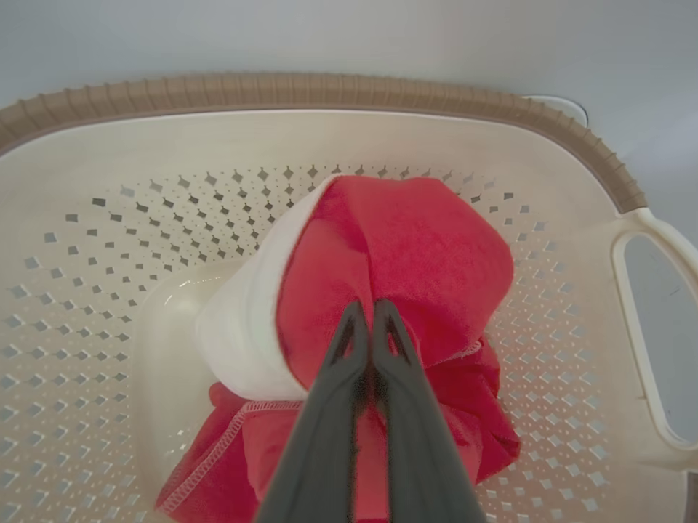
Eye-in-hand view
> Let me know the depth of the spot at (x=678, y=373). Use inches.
About 13.8in.
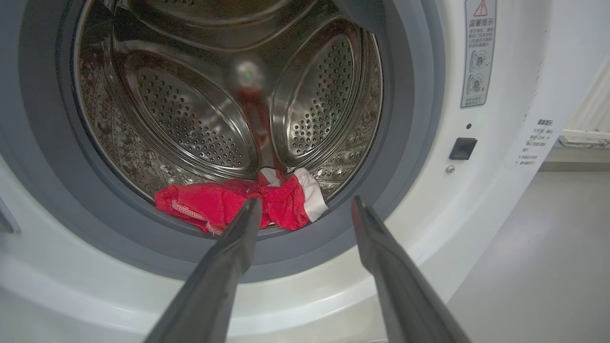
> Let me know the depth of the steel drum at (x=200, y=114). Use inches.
About 19.5in.
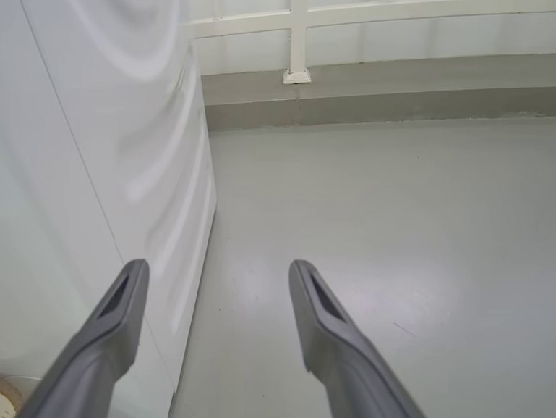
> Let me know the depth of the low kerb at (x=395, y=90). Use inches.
About 38.3in.
